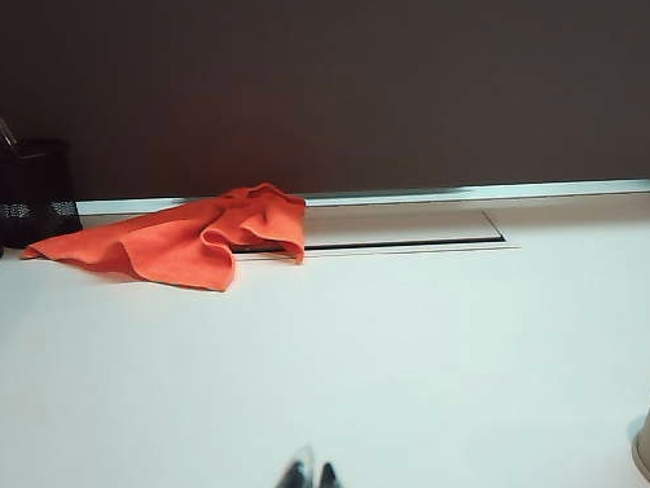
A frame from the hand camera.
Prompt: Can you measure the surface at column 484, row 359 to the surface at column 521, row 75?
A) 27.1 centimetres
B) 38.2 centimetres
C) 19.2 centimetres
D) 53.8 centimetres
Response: B

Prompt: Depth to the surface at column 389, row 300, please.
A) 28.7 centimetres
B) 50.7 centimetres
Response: B

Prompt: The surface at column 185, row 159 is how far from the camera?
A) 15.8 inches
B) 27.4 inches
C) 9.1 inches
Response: B

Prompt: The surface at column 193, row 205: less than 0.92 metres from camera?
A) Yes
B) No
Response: A

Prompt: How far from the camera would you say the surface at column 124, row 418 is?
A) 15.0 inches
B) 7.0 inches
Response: A

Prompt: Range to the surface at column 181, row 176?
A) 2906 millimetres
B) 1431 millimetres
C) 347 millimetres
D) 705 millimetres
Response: D

